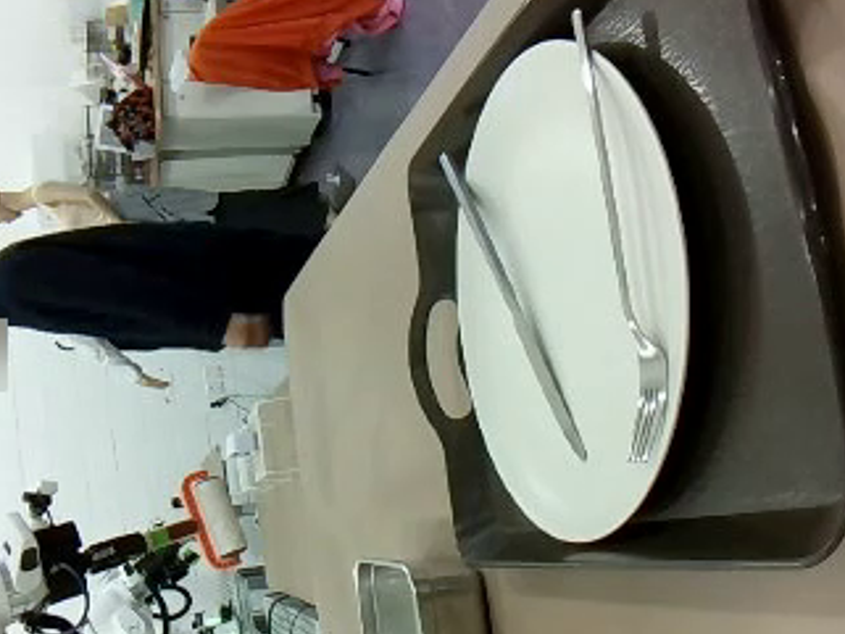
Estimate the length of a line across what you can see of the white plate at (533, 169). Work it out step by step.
True size ≈ 25.5 cm
Edge pixels: (557, 40), (589, 539)
Apparent size = sqrt((589 - 557)^2 + (539 - 40)^2) = 500 px
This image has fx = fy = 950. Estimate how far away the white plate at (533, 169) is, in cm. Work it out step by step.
Depth = focal length * true size / apparent size = 950 * 25.5 / 500 = 48.5 cm
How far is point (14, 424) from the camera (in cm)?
431.4
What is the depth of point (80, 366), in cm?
441.8
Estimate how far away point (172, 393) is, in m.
4.57
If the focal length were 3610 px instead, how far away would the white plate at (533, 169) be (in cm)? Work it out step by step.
Depth = focal length * true size / apparent size = 3610 * 25.5 / 500 = 184.1 cm
